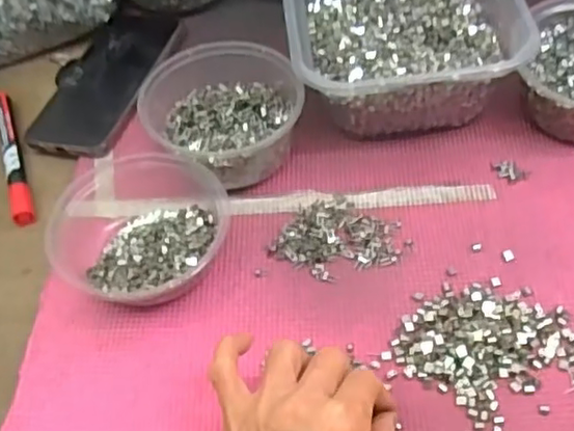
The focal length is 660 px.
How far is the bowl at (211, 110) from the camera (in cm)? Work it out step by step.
Edge pixels: (136, 105), (304, 105)
Physical size ≈ 12.4 cm
Apparent size = 304 − 136 = 168 px
Depth = focal length × physical size ÷ apparent size = 660 × 12.4 ÷ 168 = 48.7 cm
